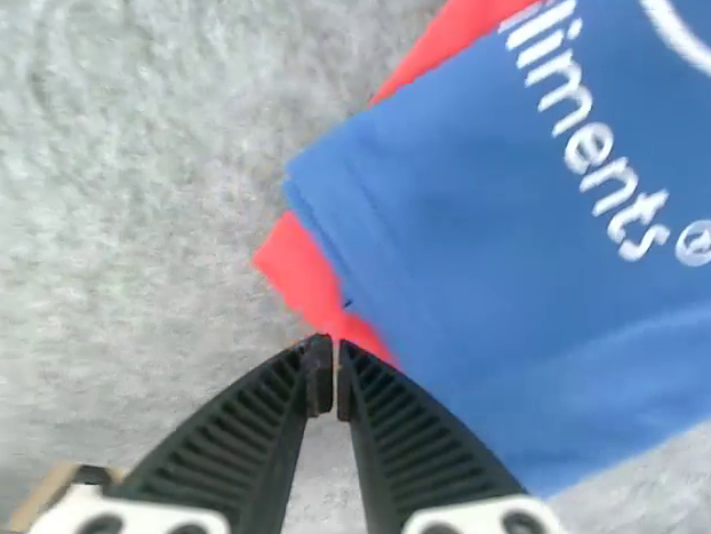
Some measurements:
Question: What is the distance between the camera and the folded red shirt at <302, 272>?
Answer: 18.7 cm

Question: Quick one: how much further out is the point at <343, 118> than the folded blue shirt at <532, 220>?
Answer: 3.6 cm

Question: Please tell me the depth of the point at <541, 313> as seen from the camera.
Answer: 16.8 cm

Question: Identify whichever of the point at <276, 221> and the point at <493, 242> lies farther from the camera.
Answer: the point at <276, 221>

